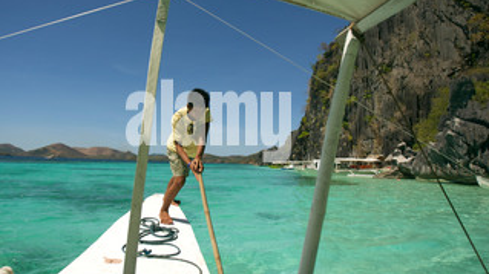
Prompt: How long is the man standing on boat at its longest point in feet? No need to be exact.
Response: 5

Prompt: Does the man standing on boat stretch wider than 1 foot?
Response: yes

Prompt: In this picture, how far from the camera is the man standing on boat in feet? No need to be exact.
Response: 10

